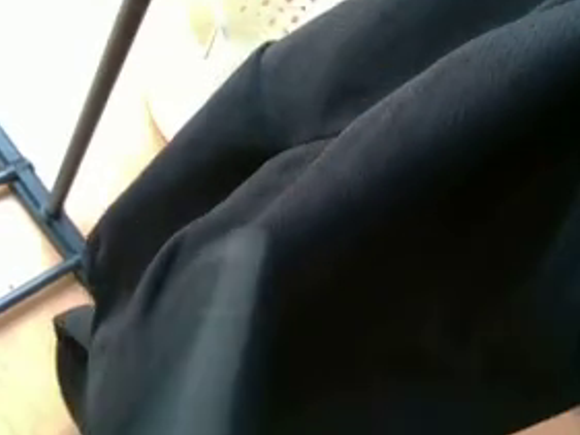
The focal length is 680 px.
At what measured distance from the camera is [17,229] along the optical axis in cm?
103.8

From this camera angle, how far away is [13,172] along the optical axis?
1.061m

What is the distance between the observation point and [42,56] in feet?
3.899

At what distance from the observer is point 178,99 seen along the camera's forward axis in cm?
109.2

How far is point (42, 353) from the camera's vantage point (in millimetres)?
976

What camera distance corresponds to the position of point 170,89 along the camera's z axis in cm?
109.7
